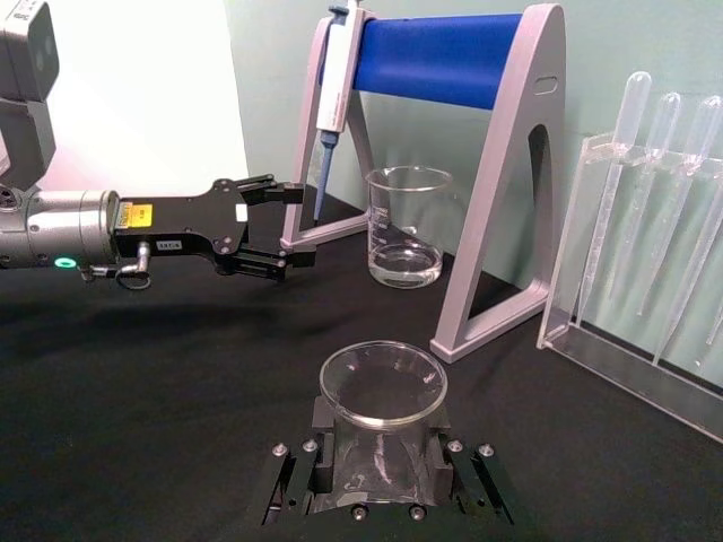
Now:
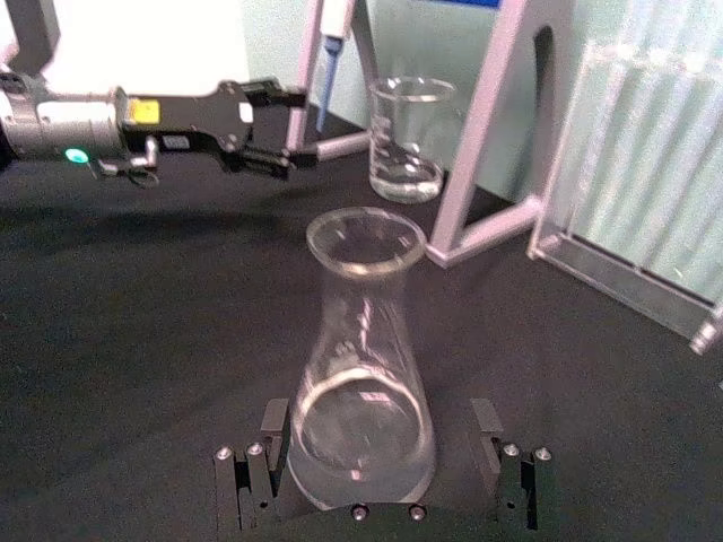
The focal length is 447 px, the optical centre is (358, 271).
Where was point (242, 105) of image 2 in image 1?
[237, 206]
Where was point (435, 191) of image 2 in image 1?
[435, 275]
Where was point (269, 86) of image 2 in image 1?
[264, 182]
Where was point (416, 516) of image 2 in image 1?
on the gripper
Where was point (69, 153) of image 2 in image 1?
[57, 260]
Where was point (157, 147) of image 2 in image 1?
[149, 251]
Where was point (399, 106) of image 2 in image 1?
[395, 194]
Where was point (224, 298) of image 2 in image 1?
[217, 407]
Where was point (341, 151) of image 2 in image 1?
[339, 235]
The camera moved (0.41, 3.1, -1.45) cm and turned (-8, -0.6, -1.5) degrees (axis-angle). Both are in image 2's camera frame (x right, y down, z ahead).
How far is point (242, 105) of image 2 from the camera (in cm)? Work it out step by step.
Match in image 1: (237, 206)
Lens distortion: small
With the camera's turn undone = (237, 206) rotated by (8, 0.6, 1.5) degrees = (241, 138)
Parallax in y = 138 - 105 = 33 px
Pixels from centre = 138 - 271 = -133 px
Depth = (focal length · move down - pixels from centre · move ahead) / parallax = (447 · 3.1 - (-133) · (-1.45)) / 33 = (1385.7 - 192.85) / 33 = 1192.85 / 33 = 36.1 cm
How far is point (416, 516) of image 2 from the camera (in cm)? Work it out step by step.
Match in image 1: it moves with the camera, so can't triangulate
Depth by eye ≈ 10.1 cm
